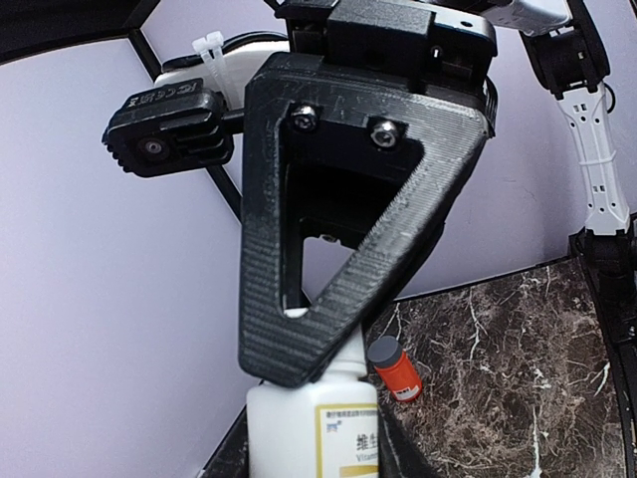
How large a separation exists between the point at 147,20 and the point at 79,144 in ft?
1.330

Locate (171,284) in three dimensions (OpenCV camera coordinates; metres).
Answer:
(-0.298, 0.094, 0.691)

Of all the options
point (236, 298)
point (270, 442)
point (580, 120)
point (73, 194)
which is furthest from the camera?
point (236, 298)

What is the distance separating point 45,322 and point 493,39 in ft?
2.194

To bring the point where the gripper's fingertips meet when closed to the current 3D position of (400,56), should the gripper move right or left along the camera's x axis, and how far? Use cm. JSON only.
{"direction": "right", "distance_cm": 2.1}

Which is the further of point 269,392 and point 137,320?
point 137,320

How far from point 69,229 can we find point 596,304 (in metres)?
0.939

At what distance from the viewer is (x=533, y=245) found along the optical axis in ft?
2.054

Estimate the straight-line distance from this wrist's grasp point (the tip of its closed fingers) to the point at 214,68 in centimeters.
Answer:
13.1

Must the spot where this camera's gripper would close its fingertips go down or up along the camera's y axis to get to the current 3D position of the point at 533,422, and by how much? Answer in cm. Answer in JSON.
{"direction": "down", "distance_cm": 18.3}

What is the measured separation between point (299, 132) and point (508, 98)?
60.1cm

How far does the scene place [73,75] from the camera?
1.926 ft

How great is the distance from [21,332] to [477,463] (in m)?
0.718

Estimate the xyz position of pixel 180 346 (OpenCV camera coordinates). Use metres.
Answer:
(-0.273, 0.222, 0.663)

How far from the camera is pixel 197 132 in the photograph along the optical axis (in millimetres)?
120

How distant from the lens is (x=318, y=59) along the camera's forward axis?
0.085 meters

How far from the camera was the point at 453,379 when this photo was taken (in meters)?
0.483

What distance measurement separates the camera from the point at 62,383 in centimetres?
44.8

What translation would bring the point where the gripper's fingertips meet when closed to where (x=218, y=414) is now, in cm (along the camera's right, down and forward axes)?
(-20.5, 33.1, 57.9)

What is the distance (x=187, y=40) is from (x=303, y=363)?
867mm

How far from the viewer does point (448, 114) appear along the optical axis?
73 mm

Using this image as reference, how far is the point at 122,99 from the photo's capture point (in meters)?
0.692

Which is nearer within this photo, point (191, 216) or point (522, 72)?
point (522, 72)

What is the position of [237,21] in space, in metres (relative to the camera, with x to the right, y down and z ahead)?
(-0.159, -0.478, 0.629)

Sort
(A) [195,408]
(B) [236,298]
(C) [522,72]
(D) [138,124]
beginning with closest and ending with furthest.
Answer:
(D) [138,124] → (C) [522,72] → (A) [195,408] → (B) [236,298]

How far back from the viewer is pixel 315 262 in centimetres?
90.6

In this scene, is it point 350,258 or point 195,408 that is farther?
point 195,408
